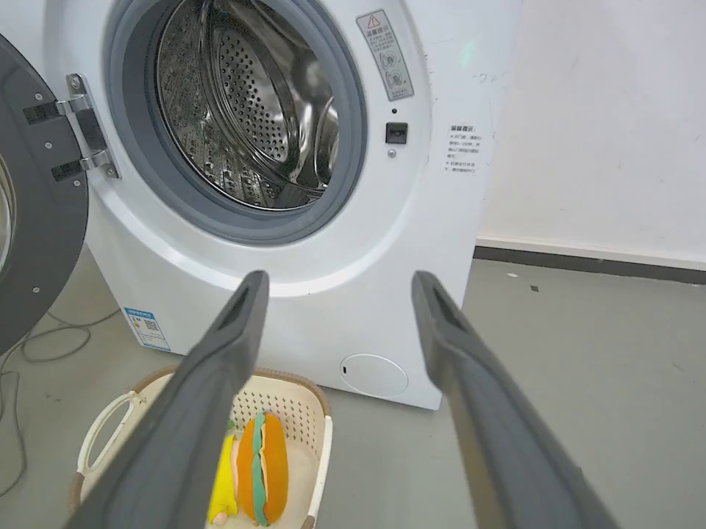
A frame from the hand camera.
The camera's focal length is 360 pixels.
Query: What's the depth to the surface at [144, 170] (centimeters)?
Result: 49.1 centimeters
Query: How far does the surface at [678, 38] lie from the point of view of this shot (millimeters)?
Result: 652 millimeters
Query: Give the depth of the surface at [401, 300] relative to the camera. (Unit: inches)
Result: 19.4 inches
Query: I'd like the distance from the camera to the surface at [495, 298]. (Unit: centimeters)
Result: 89.9 centimeters
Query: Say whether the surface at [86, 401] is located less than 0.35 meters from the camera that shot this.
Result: nope
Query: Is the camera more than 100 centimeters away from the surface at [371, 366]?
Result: nope
